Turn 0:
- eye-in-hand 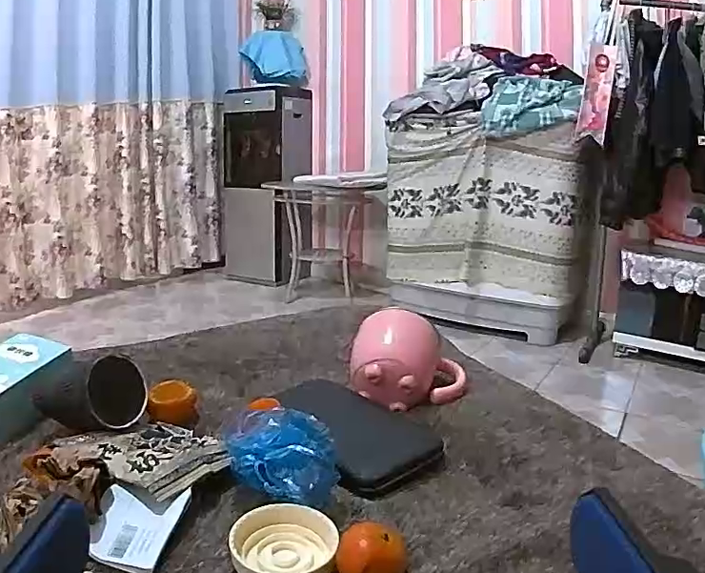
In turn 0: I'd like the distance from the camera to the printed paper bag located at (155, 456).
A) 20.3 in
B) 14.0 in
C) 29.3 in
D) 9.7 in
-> B
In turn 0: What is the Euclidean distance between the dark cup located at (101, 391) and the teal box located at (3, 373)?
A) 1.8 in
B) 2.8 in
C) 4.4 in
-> C
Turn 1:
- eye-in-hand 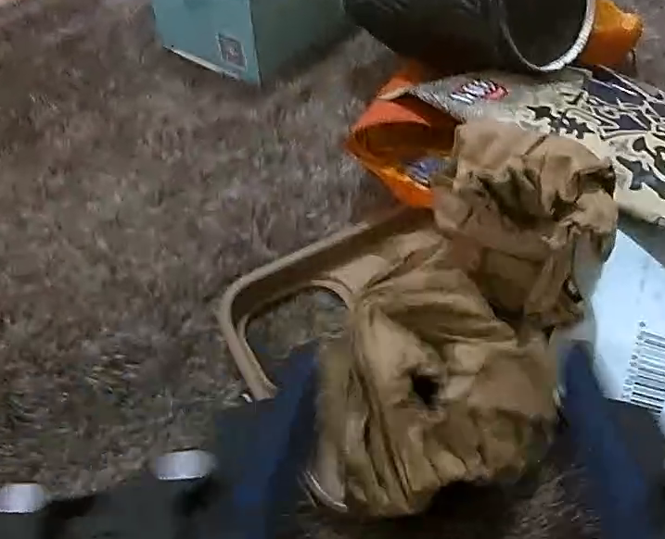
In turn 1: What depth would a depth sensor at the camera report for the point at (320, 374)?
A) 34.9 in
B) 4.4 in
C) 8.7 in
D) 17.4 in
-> B
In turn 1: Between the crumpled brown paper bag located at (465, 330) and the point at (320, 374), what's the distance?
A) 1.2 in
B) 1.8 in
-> A
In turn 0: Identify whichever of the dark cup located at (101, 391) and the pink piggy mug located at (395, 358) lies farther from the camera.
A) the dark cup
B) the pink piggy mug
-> B
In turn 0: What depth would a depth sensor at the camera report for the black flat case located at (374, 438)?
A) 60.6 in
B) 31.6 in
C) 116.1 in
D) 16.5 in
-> D
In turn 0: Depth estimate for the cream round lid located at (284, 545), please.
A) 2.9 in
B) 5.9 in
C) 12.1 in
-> C
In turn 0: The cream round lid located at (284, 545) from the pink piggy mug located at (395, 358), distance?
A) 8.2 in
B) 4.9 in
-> A
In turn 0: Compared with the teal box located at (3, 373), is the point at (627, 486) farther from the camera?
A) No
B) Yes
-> A
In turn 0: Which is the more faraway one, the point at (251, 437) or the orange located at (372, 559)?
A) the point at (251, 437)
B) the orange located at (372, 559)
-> A
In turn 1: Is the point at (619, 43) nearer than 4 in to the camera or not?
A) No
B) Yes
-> A
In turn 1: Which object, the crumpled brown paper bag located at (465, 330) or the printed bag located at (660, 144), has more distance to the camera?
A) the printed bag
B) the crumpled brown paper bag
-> A
